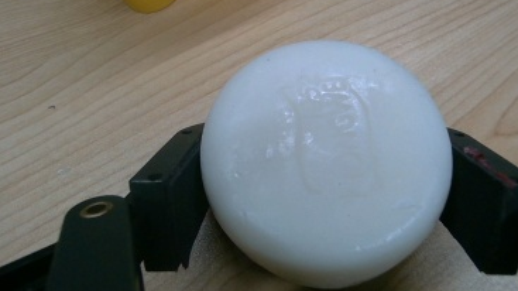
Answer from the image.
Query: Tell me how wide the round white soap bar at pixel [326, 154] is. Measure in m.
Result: It's about 0.060 m across.
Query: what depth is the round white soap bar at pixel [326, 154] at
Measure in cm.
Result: 7.0 cm, roughly.
